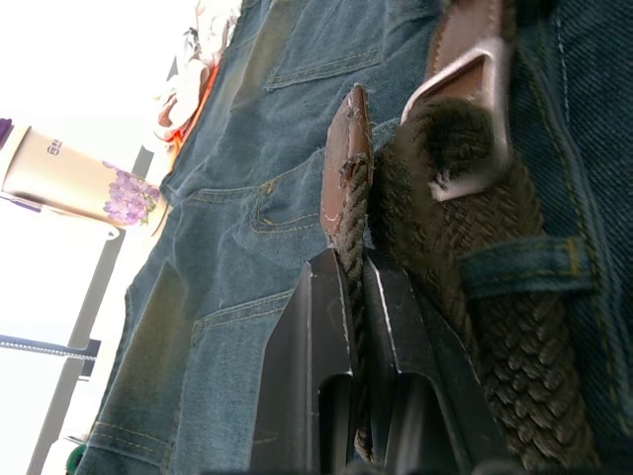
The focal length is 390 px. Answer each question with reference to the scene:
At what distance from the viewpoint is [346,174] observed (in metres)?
0.094

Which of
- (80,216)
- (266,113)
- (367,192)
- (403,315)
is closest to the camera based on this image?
(403,315)

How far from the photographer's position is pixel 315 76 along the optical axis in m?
0.249

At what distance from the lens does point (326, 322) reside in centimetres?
6.6

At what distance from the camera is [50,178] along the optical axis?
41.2cm

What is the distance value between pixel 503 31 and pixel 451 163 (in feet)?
0.167

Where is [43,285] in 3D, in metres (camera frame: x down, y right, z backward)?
(0.081, -0.449, -0.635)

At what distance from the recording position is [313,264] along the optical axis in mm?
79

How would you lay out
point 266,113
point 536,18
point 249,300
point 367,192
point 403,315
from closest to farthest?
point 403,315
point 367,192
point 536,18
point 249,300
point 266,113

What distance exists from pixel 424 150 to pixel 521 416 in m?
0.062

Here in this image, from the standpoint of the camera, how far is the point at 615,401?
79mm

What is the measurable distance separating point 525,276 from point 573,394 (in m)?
0.026

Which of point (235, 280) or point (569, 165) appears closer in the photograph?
point (569, 165)

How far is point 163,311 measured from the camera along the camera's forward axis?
30.4 centimetres

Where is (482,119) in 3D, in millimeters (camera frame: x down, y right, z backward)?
(-31, 44, -102)

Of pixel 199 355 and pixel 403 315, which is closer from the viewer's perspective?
pixel 403 315

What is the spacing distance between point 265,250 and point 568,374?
0.160 m

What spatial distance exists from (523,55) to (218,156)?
249 mm

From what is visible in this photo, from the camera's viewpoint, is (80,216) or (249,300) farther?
(80,216)

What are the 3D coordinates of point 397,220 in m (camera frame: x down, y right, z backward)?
(-0.004, 0.020, -0.093)

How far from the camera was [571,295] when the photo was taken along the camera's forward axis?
86mm

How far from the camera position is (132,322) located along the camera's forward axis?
40.9 centimetres

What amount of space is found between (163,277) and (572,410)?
0.301 metres
